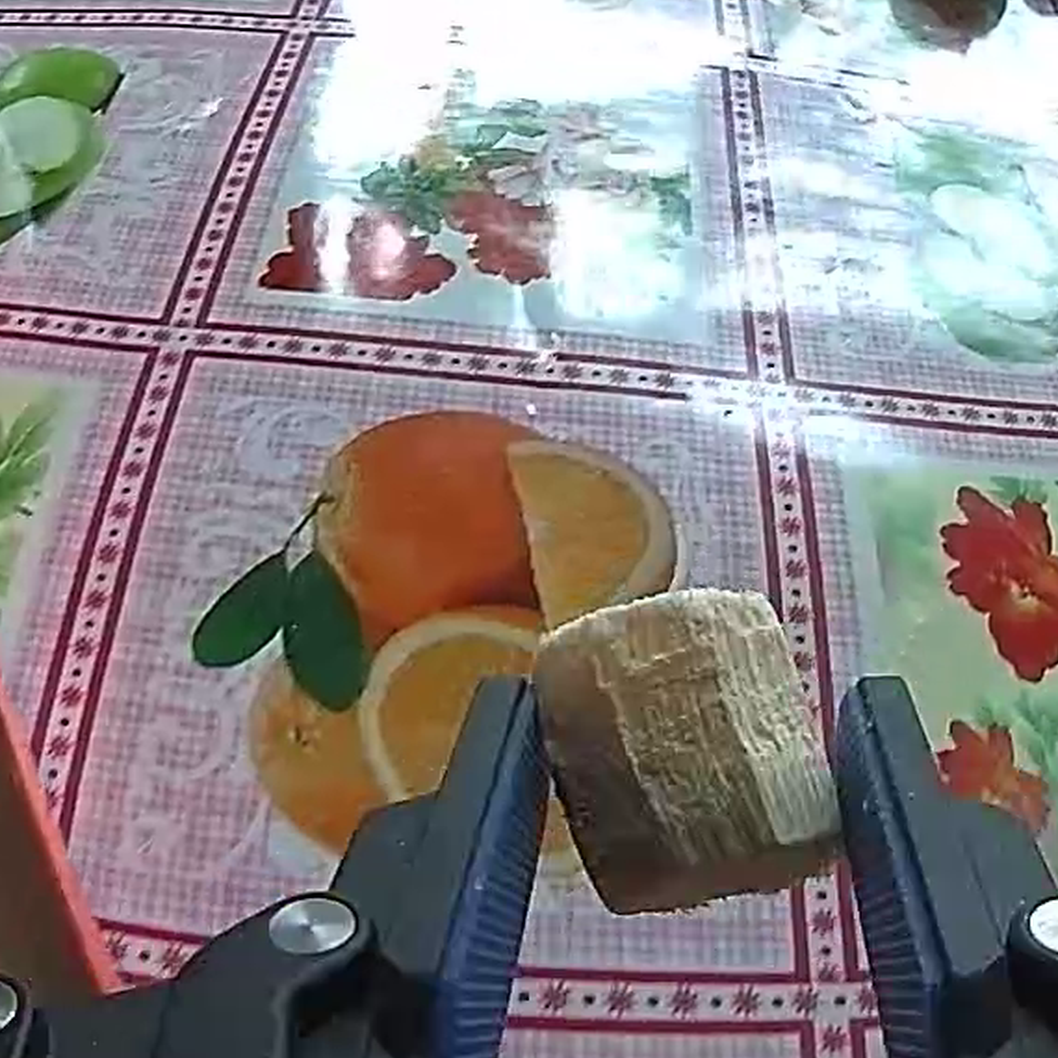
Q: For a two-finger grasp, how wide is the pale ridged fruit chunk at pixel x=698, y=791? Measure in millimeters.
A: 26 mm wide.
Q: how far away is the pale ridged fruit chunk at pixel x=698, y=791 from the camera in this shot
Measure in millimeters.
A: Roughly 105 mm.
